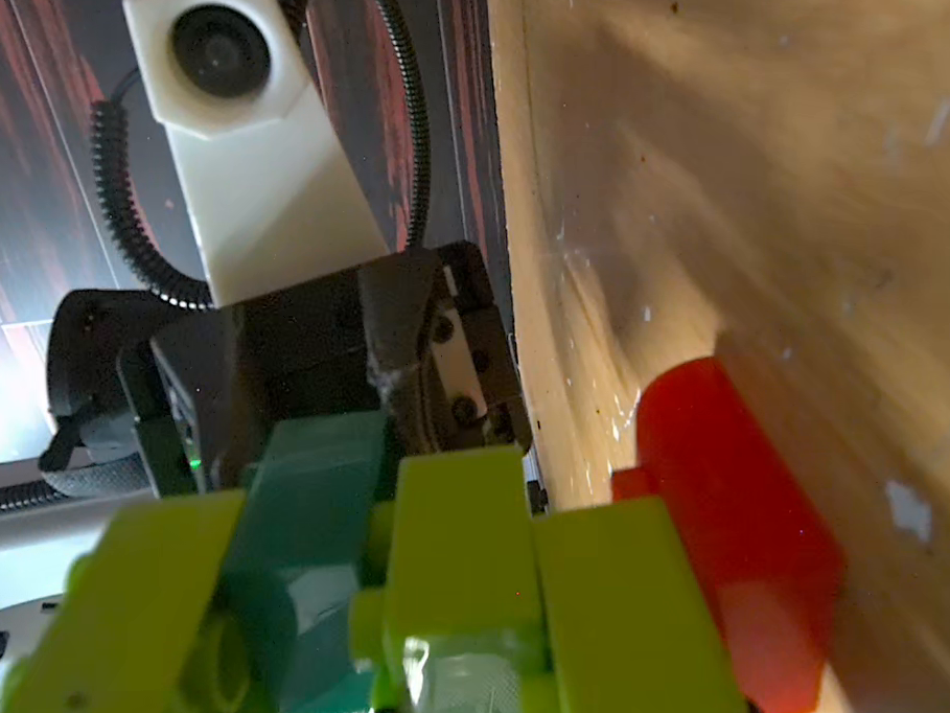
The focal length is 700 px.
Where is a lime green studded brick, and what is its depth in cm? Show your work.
Pixel: (652, 707)
Edge pixels: (560, 706), (736, 686)
Apparent size = √((736 − 560)² + (706 − 686)²) = 177 px
True size ≈ 1.9 cm
Depth = focal length × true size / apparent size = 700 × 1.9 / 177 = 7.5 cm
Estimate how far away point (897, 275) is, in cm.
6.9
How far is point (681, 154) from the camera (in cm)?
12.7
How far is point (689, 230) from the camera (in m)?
0.13
